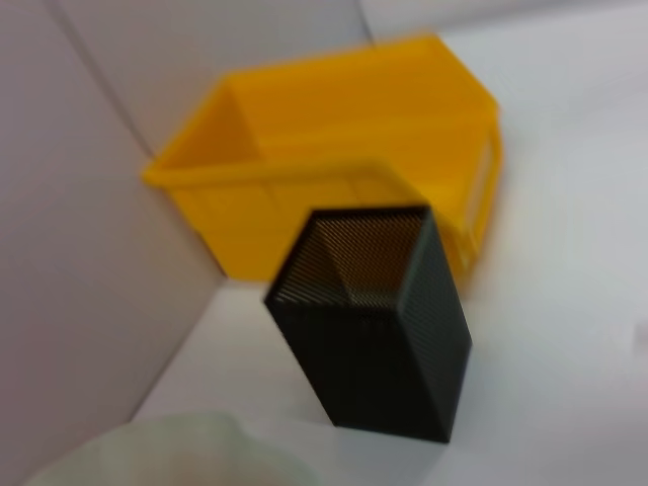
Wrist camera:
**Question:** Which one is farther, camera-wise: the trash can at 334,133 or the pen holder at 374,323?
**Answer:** It's the trash can.

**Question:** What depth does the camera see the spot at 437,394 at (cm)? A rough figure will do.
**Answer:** 32 cm.

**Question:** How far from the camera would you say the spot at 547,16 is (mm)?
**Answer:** I'd say 666 mm.

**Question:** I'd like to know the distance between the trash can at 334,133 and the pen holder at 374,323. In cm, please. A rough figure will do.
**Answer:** roughly 26 cm

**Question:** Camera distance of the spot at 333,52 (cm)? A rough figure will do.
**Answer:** I'd estimate 69 cm.

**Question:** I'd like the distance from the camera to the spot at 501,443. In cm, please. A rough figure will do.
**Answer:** About 33 cm.

